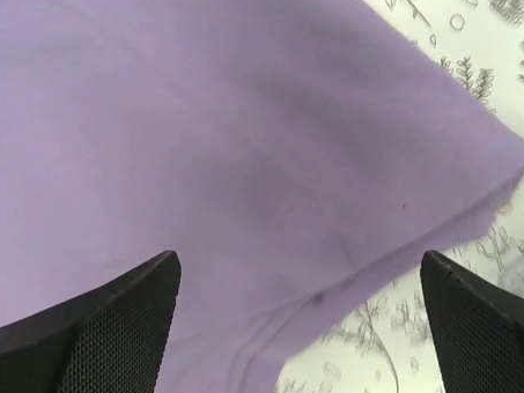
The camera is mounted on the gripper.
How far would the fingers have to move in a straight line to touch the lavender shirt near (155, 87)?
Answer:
About 4.2 inches.
